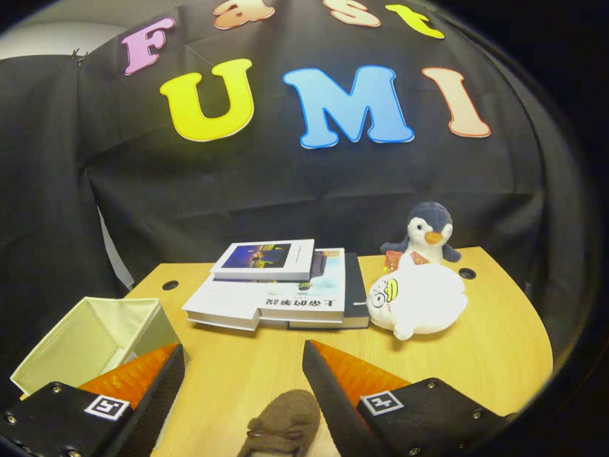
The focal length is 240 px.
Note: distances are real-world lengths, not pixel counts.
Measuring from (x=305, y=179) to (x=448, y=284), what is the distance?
522mm

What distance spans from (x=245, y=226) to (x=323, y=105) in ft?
1.70

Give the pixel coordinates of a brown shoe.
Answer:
(276,443)

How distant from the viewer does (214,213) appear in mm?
792

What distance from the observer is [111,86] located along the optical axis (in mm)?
588

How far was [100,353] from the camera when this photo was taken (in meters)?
0.29

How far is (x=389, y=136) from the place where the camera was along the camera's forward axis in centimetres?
66.1

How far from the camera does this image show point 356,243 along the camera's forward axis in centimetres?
79.5

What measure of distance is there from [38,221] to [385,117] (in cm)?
127.7

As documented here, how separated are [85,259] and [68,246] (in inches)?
4.25

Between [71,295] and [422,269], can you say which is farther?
[71,295]

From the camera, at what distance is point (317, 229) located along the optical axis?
78.9 centimetres

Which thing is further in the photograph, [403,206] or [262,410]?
[403,206]

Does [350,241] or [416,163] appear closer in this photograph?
[416,163]

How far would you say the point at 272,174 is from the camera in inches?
28.89

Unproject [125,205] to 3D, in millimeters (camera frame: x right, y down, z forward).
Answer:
(-715, -128, 796)

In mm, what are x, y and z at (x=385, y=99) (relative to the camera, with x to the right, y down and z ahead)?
(273, -443, 611)

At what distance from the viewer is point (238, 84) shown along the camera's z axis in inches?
24.36
